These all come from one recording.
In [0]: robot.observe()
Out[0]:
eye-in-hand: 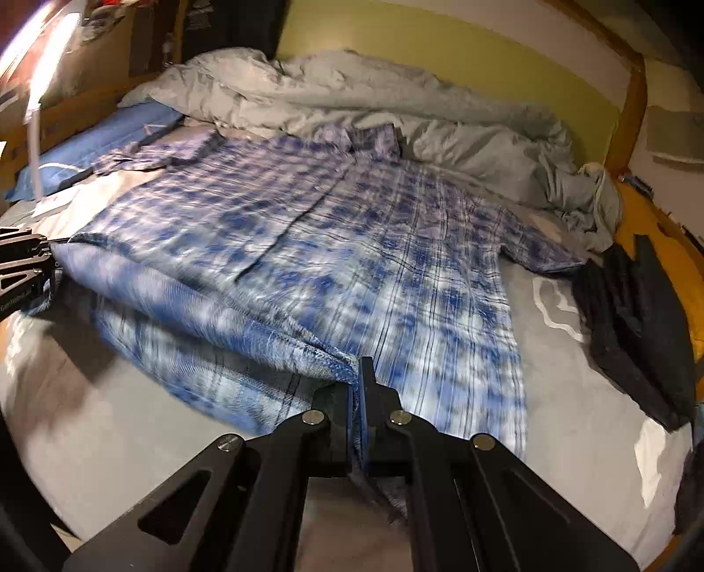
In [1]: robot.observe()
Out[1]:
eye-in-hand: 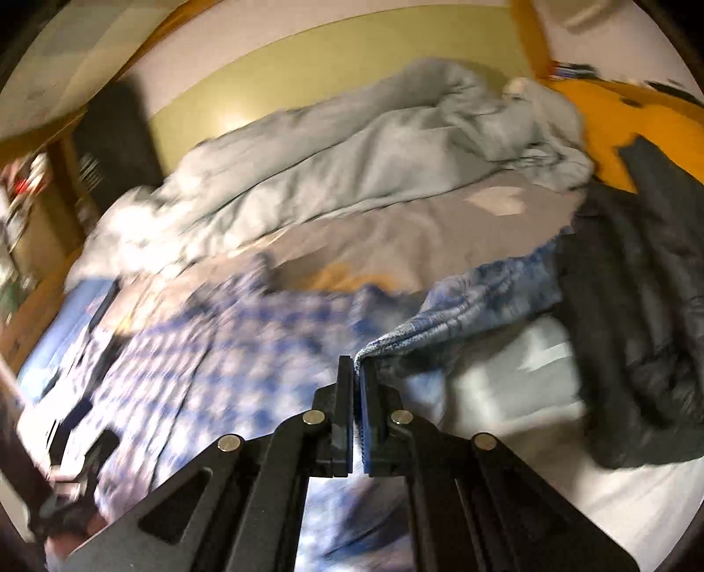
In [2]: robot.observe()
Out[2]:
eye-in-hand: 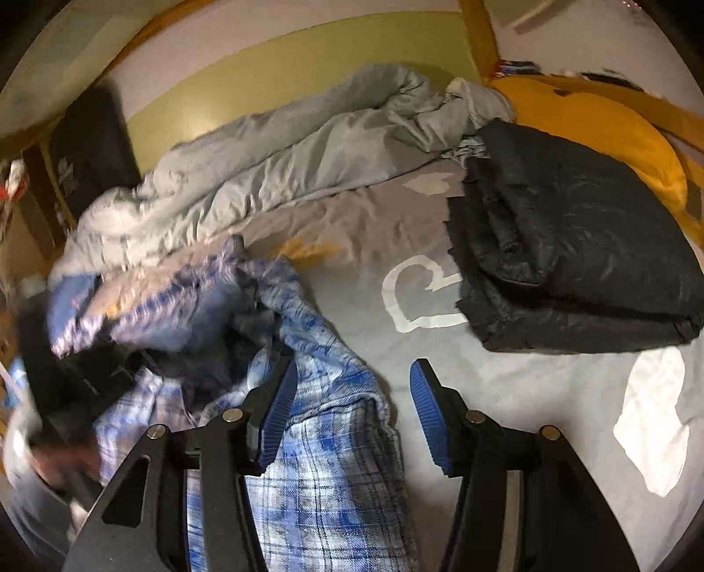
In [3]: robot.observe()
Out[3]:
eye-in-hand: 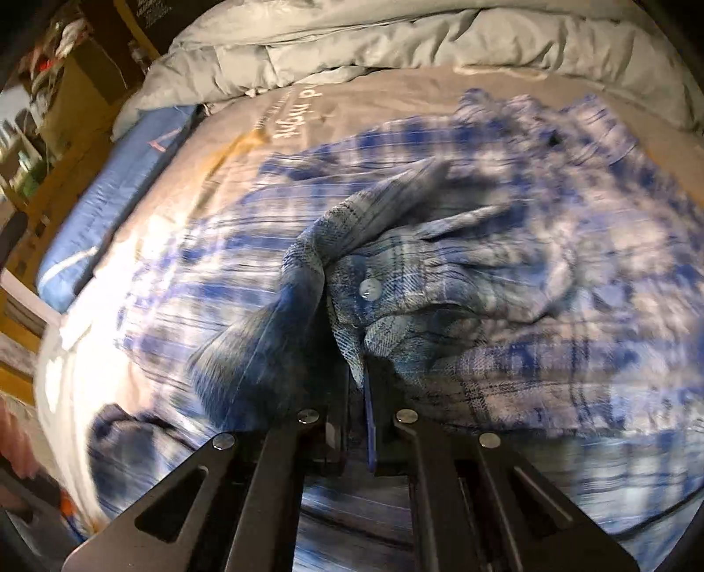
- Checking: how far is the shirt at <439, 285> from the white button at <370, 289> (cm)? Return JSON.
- {"answer_cm": 3.2}
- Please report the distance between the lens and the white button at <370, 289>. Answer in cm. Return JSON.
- {"answer_cm": 12.1}
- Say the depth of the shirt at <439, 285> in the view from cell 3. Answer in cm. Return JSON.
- {"answer_cm": 12.0}
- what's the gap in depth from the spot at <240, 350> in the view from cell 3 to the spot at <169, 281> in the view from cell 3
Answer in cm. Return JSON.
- {"answer_cm": 11.3}
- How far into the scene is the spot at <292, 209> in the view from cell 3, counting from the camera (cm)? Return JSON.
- {"answer_cm": 17.9}
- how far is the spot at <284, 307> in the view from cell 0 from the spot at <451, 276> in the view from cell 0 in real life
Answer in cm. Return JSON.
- {"answer_cm": 18.1}
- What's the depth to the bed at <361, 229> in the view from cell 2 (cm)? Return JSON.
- {"answer_cm": 43.3}
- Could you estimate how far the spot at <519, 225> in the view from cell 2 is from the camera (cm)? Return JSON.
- {"answer_cm": 16.0}
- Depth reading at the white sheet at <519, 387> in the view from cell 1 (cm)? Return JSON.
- {"answer_cm": 15.9}
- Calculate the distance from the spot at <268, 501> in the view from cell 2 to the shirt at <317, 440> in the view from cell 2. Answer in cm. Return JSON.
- {"answer_cm": 6.7}
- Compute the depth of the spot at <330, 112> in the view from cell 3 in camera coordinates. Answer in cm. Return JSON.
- {"answer_cm": 30.0}
